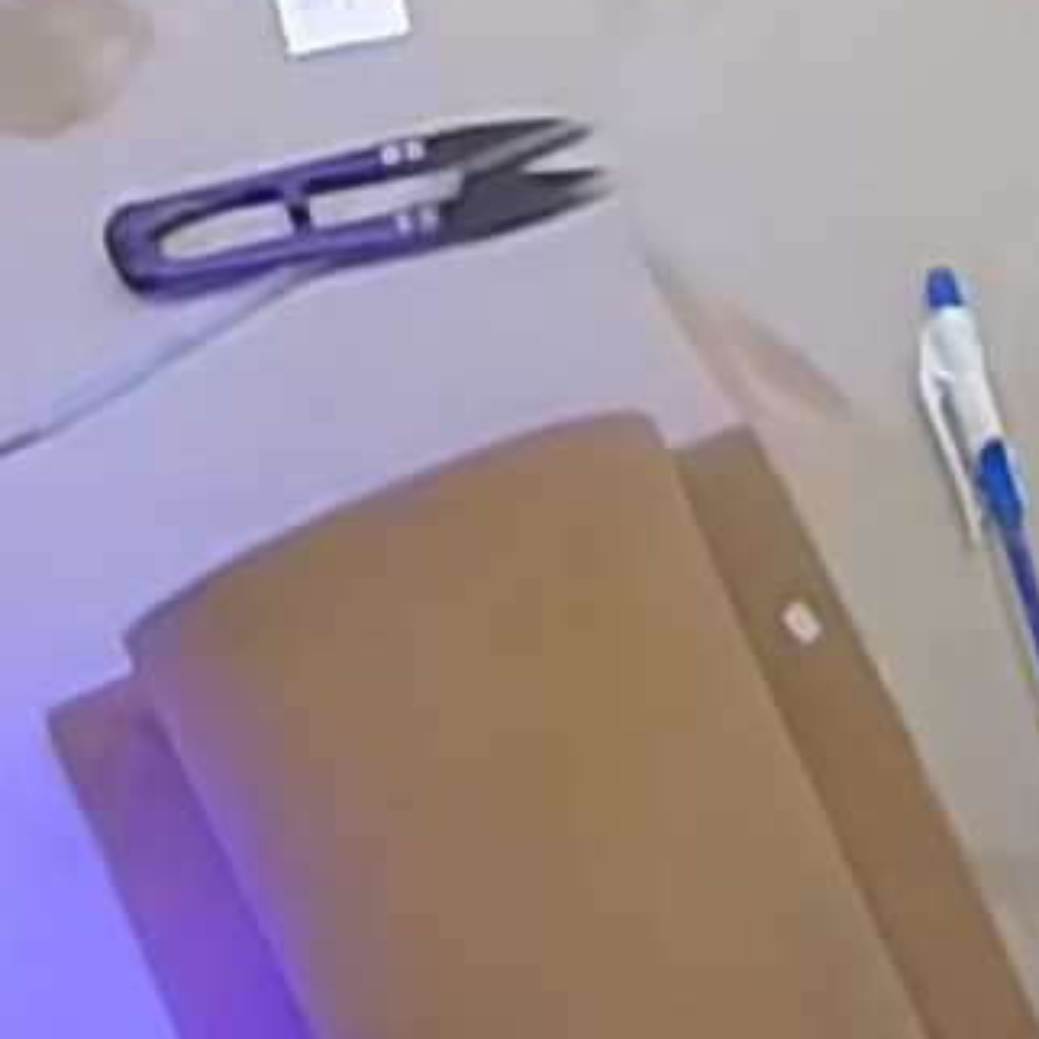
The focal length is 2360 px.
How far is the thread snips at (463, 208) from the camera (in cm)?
49.7
